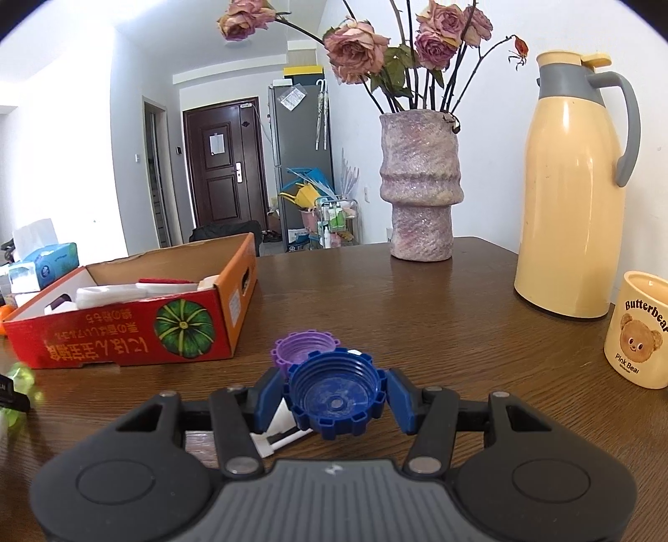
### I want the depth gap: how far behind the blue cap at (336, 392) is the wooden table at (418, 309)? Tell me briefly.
Approximately 19.2 cm.

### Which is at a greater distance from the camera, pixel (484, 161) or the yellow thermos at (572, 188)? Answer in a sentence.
Pixel (484, 161), it's more distant.

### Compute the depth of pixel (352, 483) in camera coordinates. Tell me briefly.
Roughly 5.1 cm from the viewpoint.

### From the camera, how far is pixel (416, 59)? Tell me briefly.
Depth: 32.4 cm.

